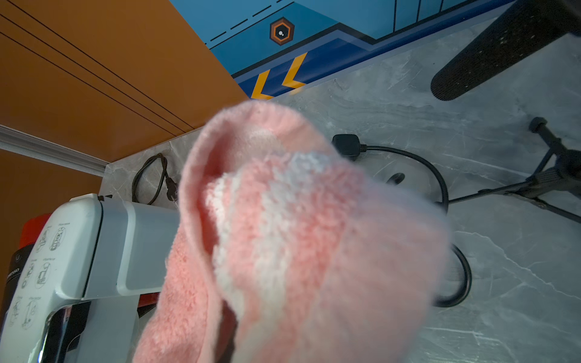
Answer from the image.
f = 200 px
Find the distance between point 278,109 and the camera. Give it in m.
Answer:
0.082 m
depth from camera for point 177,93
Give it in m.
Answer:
0.481 m
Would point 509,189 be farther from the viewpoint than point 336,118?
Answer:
no
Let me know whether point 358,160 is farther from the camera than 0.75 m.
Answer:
no
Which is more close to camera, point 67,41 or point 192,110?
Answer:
point 67,41
